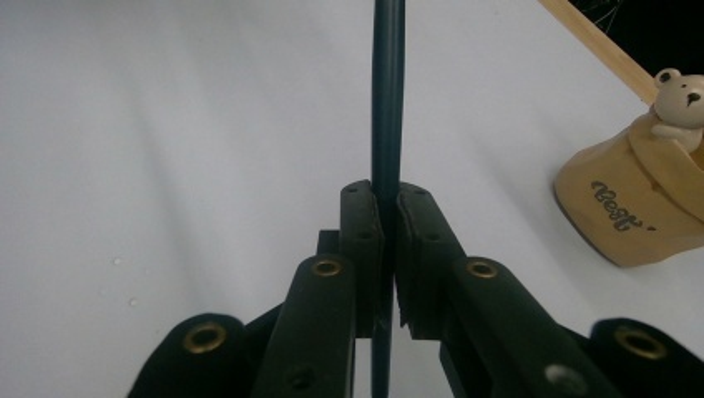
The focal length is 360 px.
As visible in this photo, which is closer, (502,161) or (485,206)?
(485,206)

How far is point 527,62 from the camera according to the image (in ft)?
1.084

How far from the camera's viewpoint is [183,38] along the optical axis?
249mm

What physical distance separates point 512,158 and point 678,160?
0.313 ft

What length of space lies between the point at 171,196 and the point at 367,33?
20.5 centimetres

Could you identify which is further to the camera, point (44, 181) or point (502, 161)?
point (502, 161)

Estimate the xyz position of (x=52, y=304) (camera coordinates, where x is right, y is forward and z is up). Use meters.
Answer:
(-0.128, 0.154, -0.045)

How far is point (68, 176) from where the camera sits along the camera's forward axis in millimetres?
183

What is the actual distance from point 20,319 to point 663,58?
1.892m

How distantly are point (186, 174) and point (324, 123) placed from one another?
0.091 metres

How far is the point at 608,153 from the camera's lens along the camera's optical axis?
21.1 centimetres

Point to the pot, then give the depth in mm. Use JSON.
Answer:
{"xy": [638, 199], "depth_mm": 196}

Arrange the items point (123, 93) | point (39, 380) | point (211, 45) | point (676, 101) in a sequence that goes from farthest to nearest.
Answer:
1. point (211, 45)
2. point (123, 93)
3. point (676, 101)
4. point (39, 380)

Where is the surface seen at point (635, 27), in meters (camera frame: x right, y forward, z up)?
(1.168, 1.475, 0.706)

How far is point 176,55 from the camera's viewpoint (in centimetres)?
24.1

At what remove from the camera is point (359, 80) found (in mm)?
268

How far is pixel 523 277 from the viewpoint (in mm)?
211

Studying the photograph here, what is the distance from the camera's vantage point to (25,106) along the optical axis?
197mm
